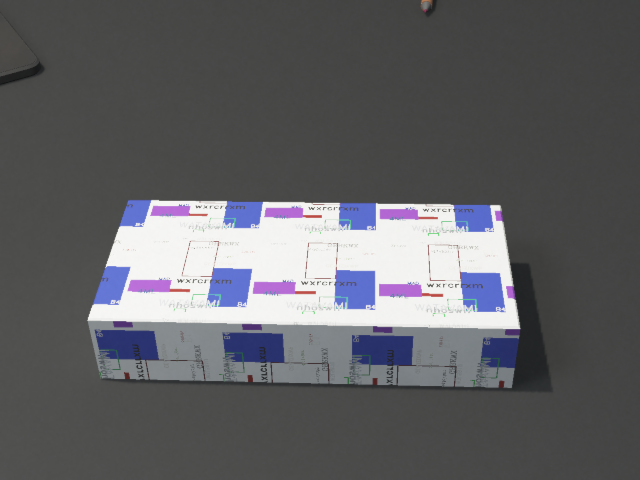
> When you look at this picture and think about how far things are from the camera, which would you say is nearer, pixel <118, 83> or pixel <162, 340>?
pixel <162, 340>
> What's the distance from my viewpoint to the box at pixel <308, 294>? Measure in inches. Digits only.
16.5
> What distance separates pixel <546, 298> from the camera? Measure in inches. Digits only.
18.5
> which is nearer, pixel <425, 320> or pixel <299, 206>
pixel <425, 320>
